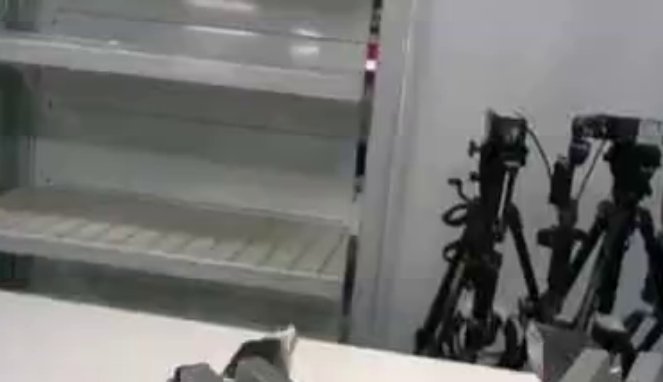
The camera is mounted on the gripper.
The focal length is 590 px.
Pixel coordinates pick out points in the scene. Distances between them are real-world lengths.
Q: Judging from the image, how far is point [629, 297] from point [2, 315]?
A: 4.3 ft
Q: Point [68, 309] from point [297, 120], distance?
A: 2.6 ft
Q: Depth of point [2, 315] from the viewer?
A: 2.4 ft
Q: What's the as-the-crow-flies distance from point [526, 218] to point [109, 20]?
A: 3.8 ft
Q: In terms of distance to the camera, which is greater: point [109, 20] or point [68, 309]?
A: point [109, 20]
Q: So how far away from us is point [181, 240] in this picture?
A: 4.1 ft
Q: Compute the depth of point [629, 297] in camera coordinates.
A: 4.6 ft
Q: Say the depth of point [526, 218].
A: 5.0 ft
